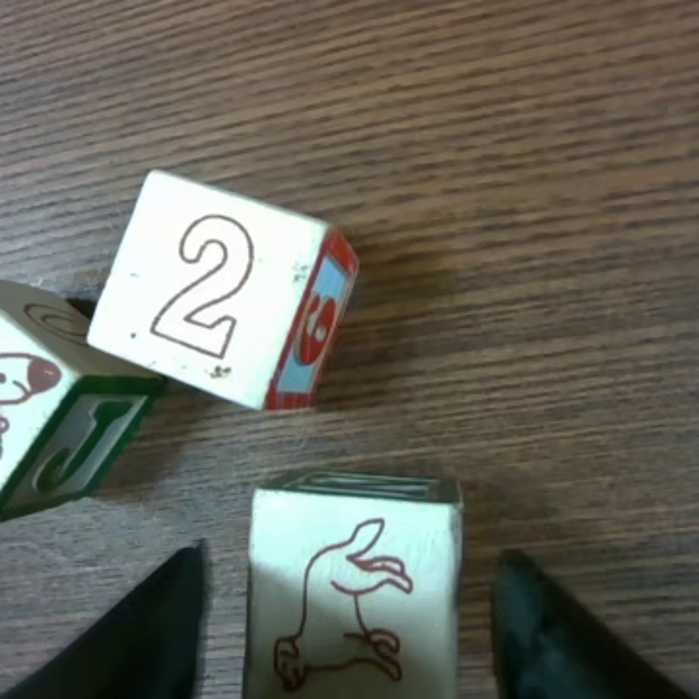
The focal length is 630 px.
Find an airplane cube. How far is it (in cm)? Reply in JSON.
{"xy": [4, 408], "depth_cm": 9.6}
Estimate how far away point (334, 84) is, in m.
0.124
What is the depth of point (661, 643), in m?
0.106
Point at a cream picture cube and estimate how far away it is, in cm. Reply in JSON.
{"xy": [354, 532], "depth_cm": 8.5}
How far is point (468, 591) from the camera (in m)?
0.112
